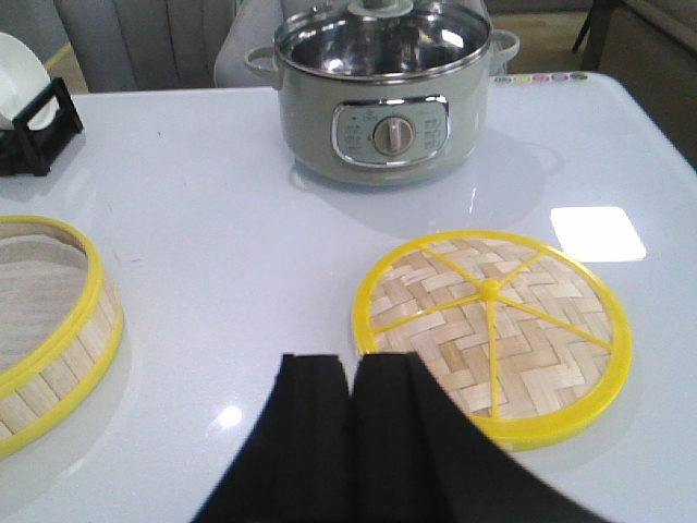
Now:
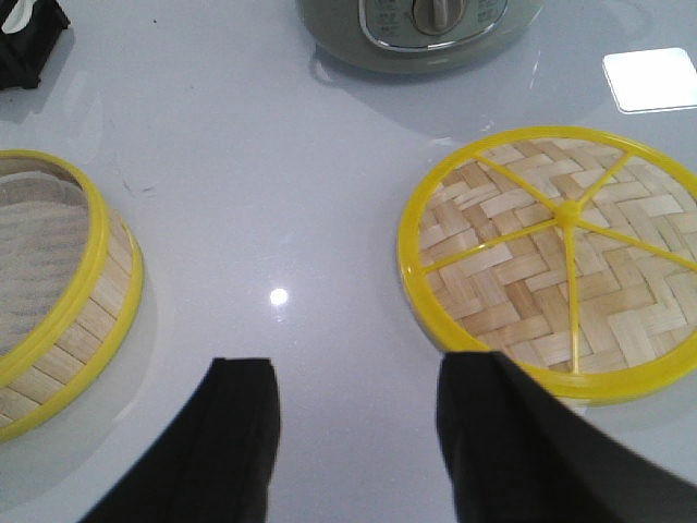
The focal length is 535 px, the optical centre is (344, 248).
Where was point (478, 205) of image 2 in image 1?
[420, 282]
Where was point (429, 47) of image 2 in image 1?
[387, 164]
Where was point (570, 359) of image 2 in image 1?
[490, 406]
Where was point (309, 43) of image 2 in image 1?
[289, 157]
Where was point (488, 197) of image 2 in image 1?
[428, 277]
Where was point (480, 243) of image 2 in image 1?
[420, 310]
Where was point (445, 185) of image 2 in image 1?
[394, 267]
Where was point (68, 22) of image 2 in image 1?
[82, 128]
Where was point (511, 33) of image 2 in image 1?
[451, 160]
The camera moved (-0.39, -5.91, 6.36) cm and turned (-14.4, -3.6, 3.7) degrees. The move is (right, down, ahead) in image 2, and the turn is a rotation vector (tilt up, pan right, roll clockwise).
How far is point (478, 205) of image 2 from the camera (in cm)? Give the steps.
Match in image 1: (420, 282)
Lens distortion: small
Without the rotation = (420, 282) rotated by (14.4, 3.6, -3.7) degrees = (454, 140)
Parallax in y = 140 - 205 = -65 px
Pixels from centre = 140 - 248 = -108 px
Depth = (focal length * move down - pixels from centre * move ahead) / parallax = (535 * (-5.91) - (-108) * 6.36) / (-65) = (-3161.85 - (-686.88)) / (-65) = -2474.97 / (-65) = 38.1 cm
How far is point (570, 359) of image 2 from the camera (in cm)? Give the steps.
Match in image 1: (490, 406)
Lens distortion: small
Without the rotation = (490, 406) rotated by (14.4, 3.6, -3.7) degrees = (526, 258)
Parallax in y = 258 - 359 = -101 px
Pixels from centre = 258 - 248 = 10 px
Depth = (focal length * move down - pixels from centre * move ahead) / parallax = (535 * (-5.91) - 10 * 6.36) / (-101) = (-3161.85 - 63.6) / (-101) = -3225.45 / (-101) = 31.9 cm
